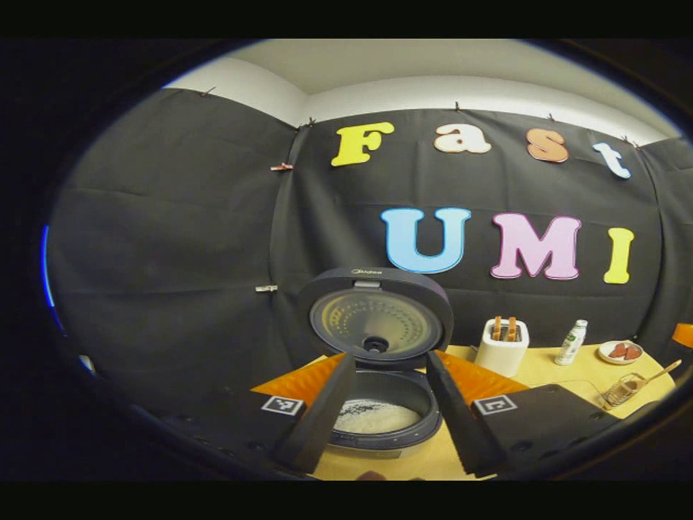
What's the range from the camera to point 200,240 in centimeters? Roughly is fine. 80 cm
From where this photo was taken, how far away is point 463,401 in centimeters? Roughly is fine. 7 cm
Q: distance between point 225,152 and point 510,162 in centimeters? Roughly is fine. 120 cm
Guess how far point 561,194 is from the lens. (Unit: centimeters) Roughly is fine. 53 cm
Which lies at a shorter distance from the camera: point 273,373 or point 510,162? Point 510,162
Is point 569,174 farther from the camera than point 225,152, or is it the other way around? Point 225,152
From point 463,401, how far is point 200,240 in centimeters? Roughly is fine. 99 cm
